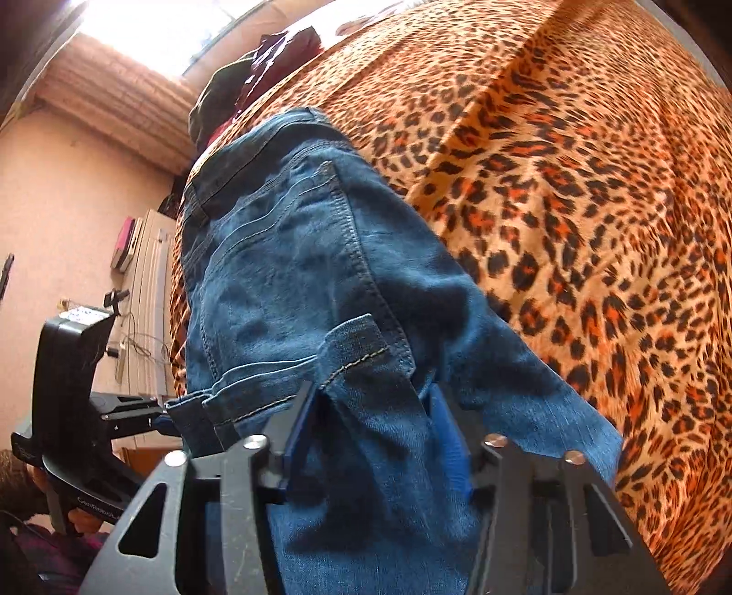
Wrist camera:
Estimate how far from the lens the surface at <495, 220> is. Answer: 5.6 inches
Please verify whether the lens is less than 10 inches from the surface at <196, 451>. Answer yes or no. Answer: Yes
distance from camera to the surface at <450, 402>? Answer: 3.8 inches
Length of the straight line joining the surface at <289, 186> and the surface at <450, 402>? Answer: 6.6 inches
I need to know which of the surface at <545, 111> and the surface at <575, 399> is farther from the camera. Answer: The surface at <545, 111>
